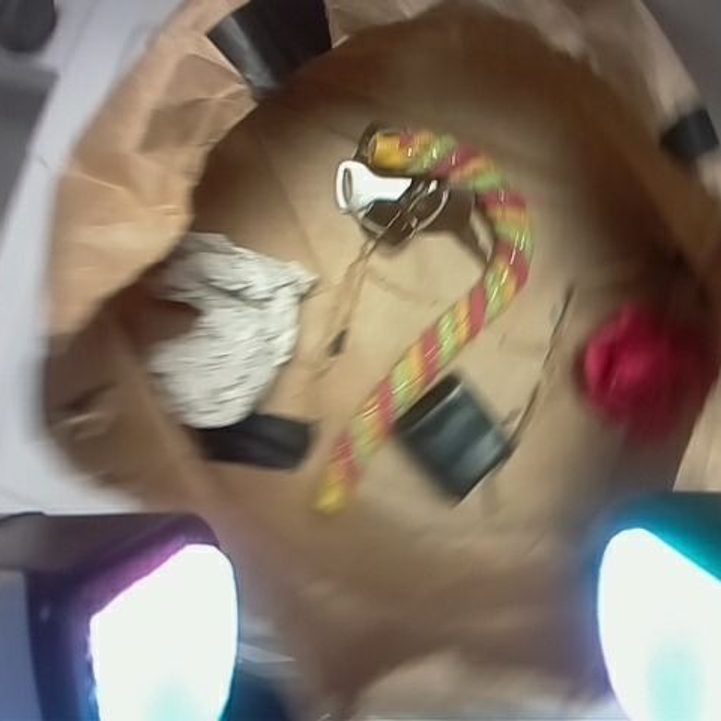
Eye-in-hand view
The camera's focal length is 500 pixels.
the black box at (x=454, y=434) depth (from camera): 0.229 metres
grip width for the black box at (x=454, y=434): 0.041 metres
